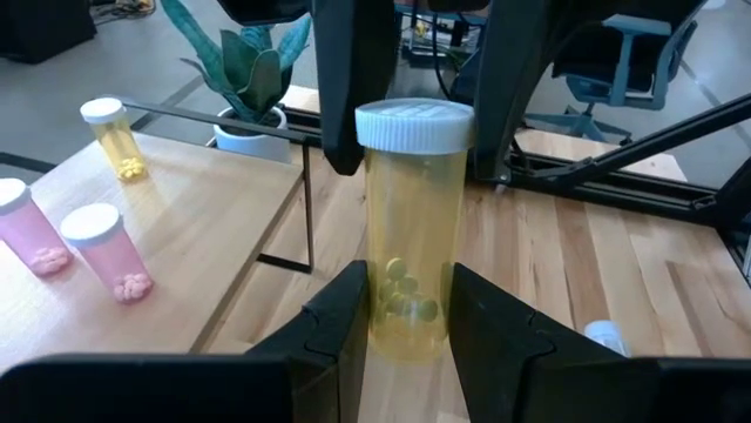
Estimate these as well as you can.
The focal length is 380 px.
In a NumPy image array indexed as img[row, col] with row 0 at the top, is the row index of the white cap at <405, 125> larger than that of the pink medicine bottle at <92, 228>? no
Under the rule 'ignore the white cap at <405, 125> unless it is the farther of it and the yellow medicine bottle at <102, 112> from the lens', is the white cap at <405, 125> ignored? yes
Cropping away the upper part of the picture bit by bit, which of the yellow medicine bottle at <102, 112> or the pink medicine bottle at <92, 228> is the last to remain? the pink medicine bottle
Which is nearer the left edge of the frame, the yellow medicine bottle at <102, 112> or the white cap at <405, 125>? the yellow medicine bottle
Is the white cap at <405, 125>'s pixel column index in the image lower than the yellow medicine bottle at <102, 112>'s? no
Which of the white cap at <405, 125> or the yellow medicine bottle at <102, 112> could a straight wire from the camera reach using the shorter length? the white cap
